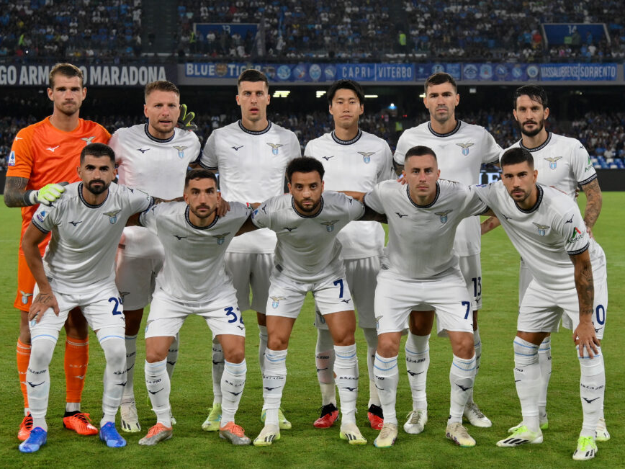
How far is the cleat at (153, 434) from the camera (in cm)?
574.0
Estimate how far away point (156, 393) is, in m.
5.60
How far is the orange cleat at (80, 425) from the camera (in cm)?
600.3
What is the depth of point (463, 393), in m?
5.62
